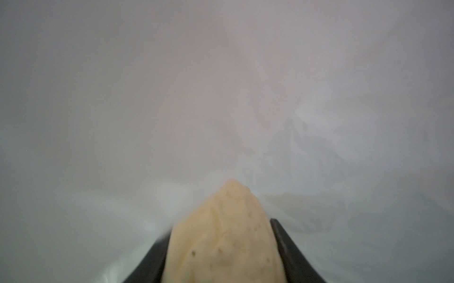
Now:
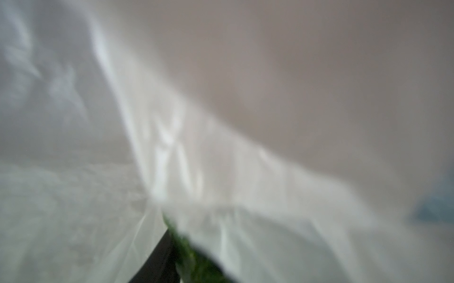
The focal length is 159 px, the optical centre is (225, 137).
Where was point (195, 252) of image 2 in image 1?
moved
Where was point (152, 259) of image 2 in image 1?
on the gripper
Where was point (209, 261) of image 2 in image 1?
moved
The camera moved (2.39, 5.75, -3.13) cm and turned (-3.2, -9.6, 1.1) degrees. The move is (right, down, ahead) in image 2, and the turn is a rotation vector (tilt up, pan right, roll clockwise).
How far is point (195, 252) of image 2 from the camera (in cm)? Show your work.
Match in image 1: it moved, so can't triangulate
Depth by eye: about 7.0 cm
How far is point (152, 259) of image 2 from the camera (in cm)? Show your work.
Match in image 1: it moves with the camera, so can't triangulate
Depth by eye: about 5.9 cm
